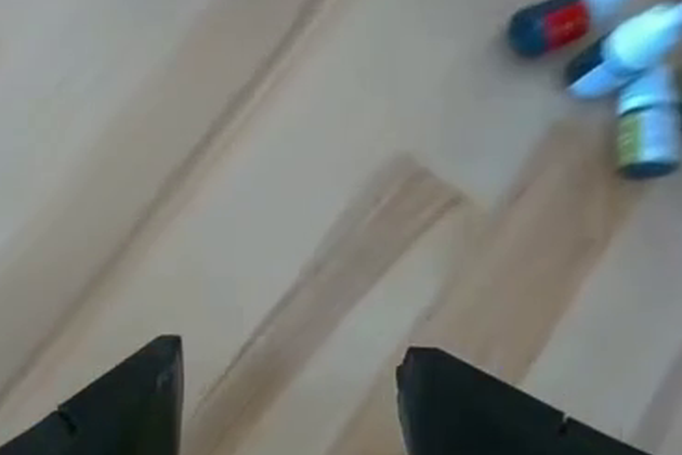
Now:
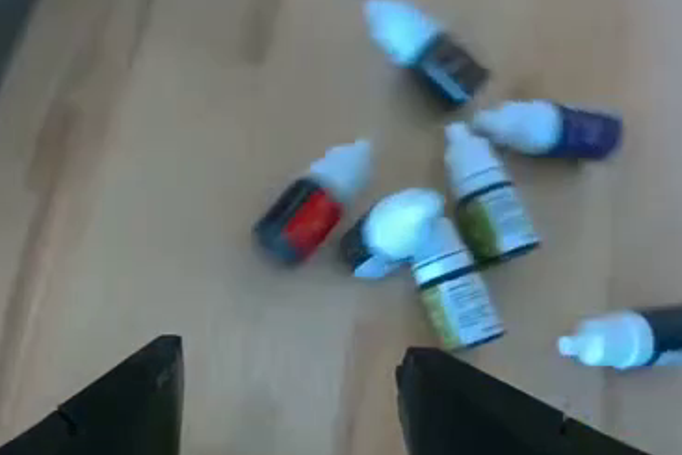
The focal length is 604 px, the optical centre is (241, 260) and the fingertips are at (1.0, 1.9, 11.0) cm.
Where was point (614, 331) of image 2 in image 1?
out of view
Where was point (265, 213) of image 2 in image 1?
[528, 6]
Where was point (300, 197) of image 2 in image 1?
[563, 2]
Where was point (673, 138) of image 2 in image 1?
out of view
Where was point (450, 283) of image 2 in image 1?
[652, 110]
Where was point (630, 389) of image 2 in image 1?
out of view
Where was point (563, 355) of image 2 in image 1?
out of view
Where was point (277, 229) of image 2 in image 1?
[537, 16]
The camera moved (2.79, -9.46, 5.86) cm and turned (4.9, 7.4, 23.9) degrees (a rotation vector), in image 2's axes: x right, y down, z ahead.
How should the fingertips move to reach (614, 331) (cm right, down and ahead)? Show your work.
In image 1: out of view, so can't triangulate
Depth by eye ≈ 18.8 cm
Right of the camera = (x - centre x) · depth / focal length = (614 - 241) · 18.8 / 604 = 11.6 cm
Down from the camera = (y - centre y) · depth / focal length = (331 - 260) · 18.8 / 604 = 2.2 cm
From the fingertips = (right, down, depth) - fingertips = (11.6, 2.2, 18.8) - (1.0, 1.9, 11.0) = (10.6, 0.3, 7.8) cm
Would closing now pinch that exact spot? no
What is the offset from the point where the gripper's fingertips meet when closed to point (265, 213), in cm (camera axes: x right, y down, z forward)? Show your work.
In image 1: (528, 6)
Lens distortion: small
Without the rotation = (528, 6) rotated by (-4.9, -7.4, -23.9) degrees = (326, 1)
Disparity in y = 1 - 213 = -212 px
Pixels from centre = 1 - 260 = -259 px
Depth = (focal length · move down - pixels from centre · move ahead) / disparity = (604 · (-9.46) - (-259) · 5.86) / (-212) = (-5713.84 - (-1517.74)) / (-212) = -4196.1 / (-212) = 19.8 cm
Right of the camera = (x - centre x) · depth / focal length = (265 - 241) · 19.8 / 604 = 0.8 cm
Down from the camera = (y - centre y) · depth / focal length = (213 - 260) · 19.8 / 604 = -1.5 cm
From the fingertips = (right, down, depth) - fingertips = (0.8, -1.5, 19.8) - (1.0, 1.9, 11.0) = (-0.2, -3.4, 8.8) cm
Would closing now pinch that exact spot? no
